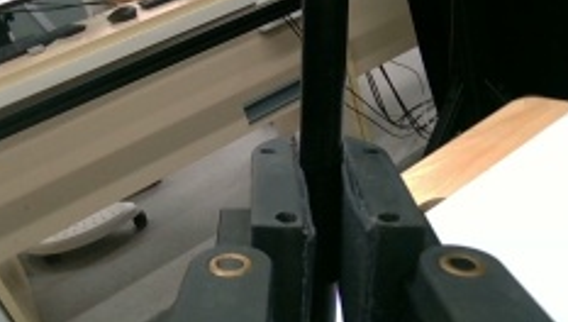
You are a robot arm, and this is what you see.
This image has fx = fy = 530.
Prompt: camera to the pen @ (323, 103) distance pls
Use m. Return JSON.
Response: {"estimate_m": 0.09}

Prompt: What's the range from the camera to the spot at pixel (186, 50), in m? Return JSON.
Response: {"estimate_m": 1.08}

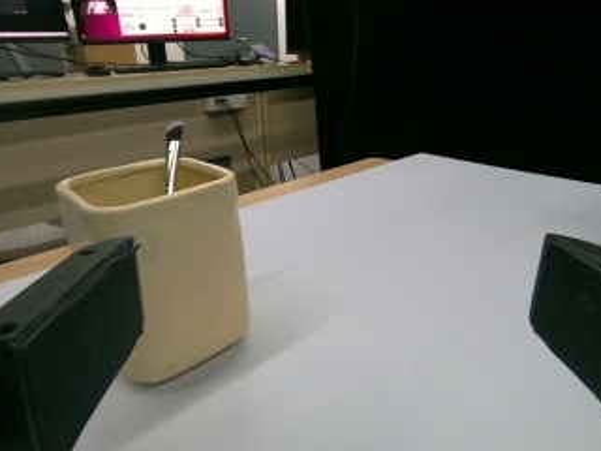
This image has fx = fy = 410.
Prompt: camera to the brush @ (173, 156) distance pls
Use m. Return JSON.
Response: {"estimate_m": 0.26}

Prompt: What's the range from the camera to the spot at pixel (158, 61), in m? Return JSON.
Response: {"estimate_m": 1.79}

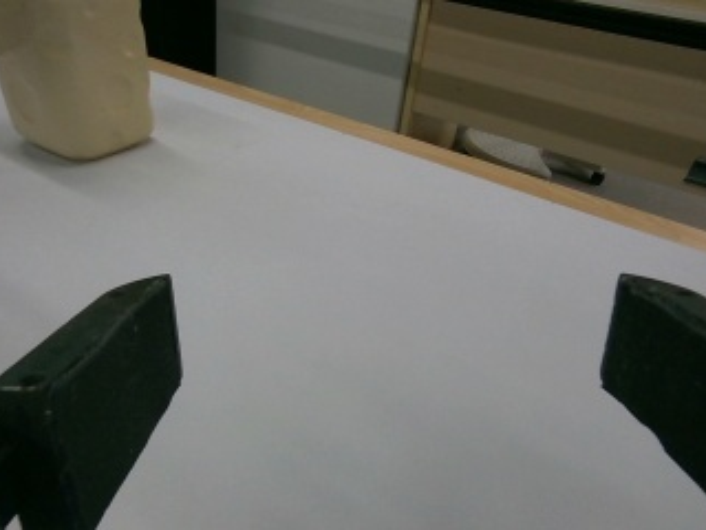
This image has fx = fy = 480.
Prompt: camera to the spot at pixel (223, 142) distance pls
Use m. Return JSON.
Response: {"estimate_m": 0.41}

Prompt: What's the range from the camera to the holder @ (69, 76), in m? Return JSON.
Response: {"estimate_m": 0.31}

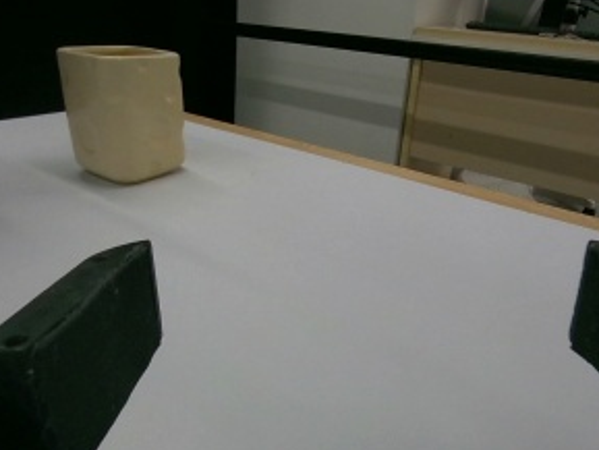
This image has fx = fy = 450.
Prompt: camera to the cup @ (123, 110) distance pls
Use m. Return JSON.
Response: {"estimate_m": 0.38}

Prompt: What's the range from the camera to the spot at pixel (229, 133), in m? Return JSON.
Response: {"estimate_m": 0.59}

